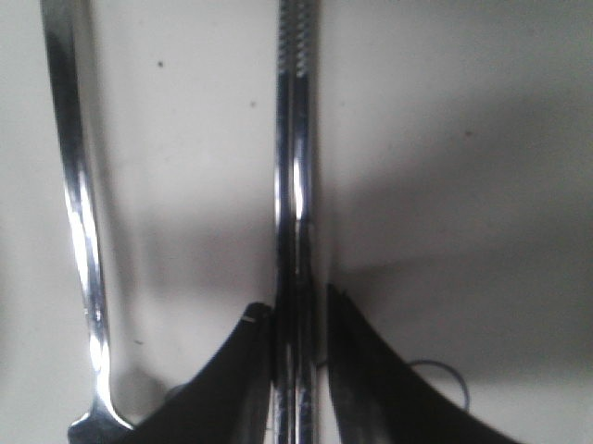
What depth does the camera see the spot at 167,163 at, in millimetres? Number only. 120
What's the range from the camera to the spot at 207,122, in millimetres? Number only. 115
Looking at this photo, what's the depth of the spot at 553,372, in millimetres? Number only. 122
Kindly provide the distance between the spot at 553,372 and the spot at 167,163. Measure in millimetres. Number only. 116
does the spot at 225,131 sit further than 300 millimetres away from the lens No.
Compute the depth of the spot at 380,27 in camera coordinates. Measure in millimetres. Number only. 104
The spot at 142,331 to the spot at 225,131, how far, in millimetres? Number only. 65
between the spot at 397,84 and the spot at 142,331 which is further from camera spot at 142,331
